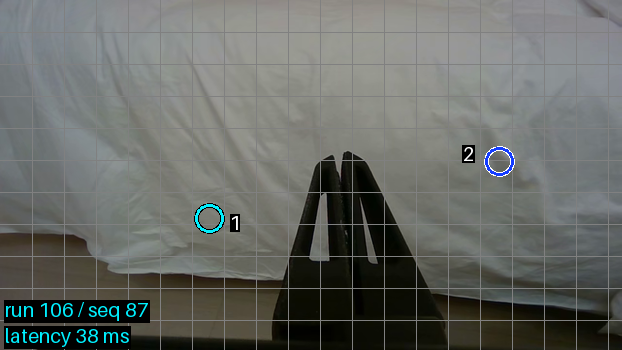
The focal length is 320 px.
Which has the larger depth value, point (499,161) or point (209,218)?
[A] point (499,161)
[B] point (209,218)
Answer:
[B]
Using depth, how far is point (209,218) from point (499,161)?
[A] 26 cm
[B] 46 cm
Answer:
[B]
